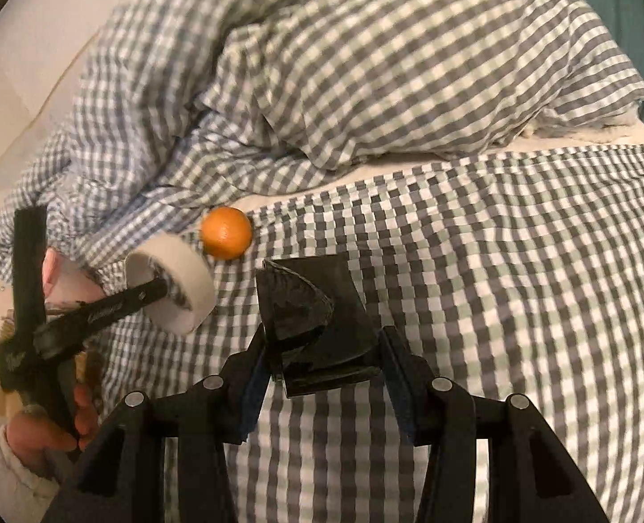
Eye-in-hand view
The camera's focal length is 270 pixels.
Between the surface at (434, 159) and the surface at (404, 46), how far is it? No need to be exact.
11 centimeters
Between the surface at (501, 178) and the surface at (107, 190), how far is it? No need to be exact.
44 centimeters
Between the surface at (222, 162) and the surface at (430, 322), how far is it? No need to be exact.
27 centimeters
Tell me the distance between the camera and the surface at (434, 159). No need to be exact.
22 centimeters
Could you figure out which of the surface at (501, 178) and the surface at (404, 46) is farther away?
The surface at (501, 178)
